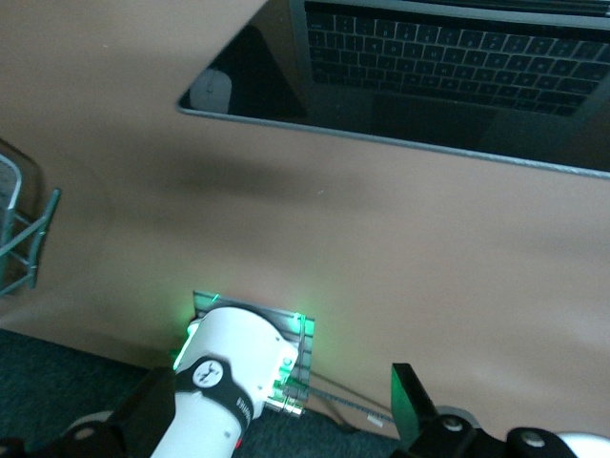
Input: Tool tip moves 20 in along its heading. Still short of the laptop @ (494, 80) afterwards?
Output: No.
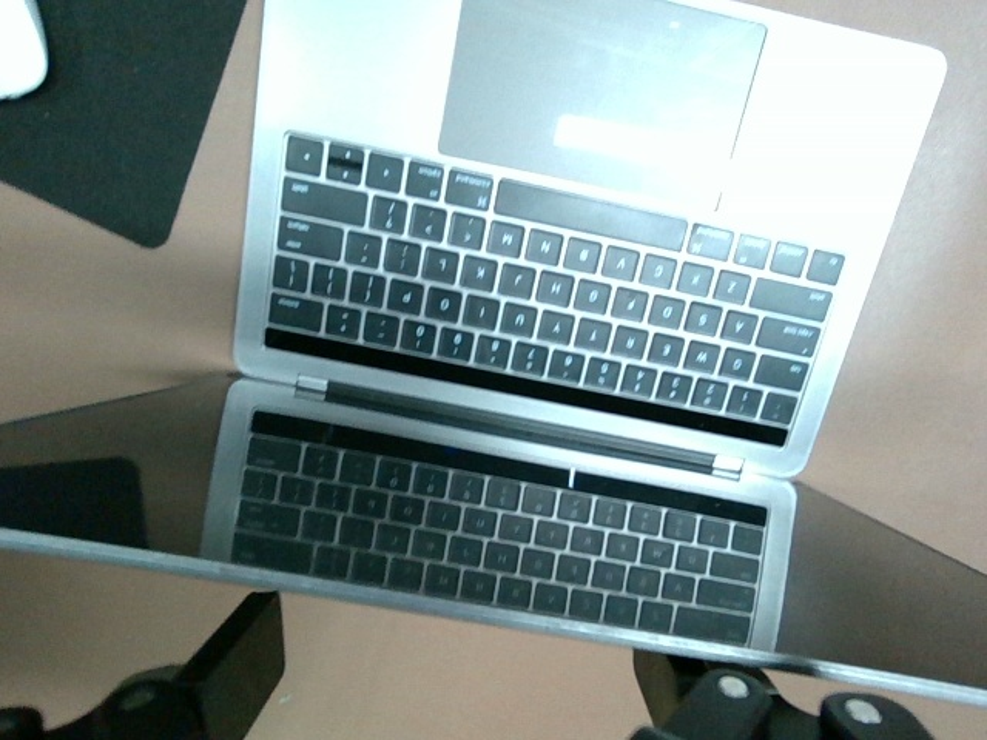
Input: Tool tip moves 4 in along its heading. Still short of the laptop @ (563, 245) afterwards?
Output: Yes.
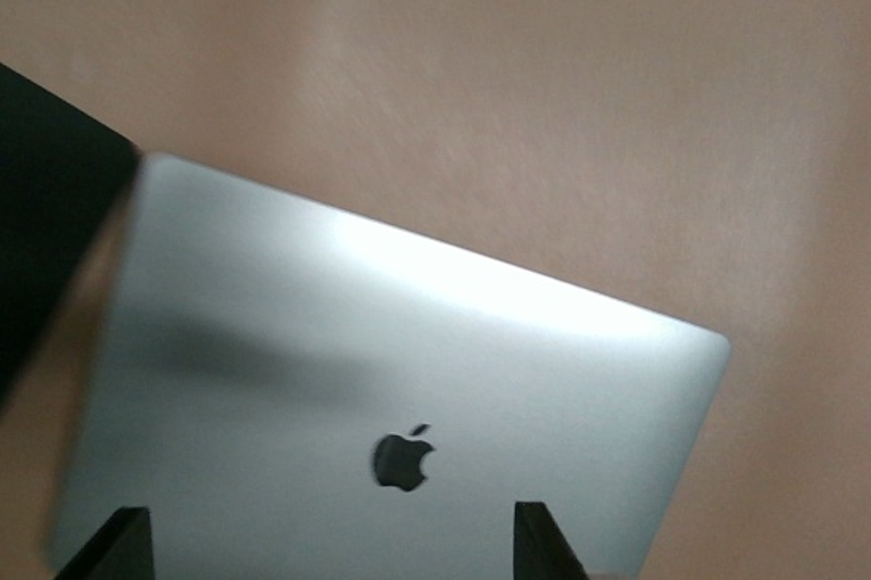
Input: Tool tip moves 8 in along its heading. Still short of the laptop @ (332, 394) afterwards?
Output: No.
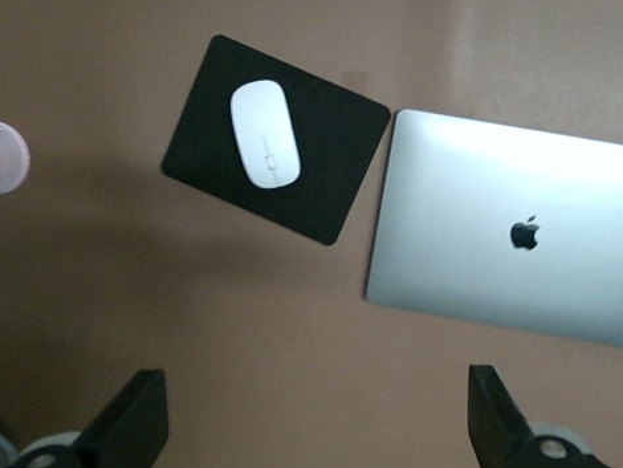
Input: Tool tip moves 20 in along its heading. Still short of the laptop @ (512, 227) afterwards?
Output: No.
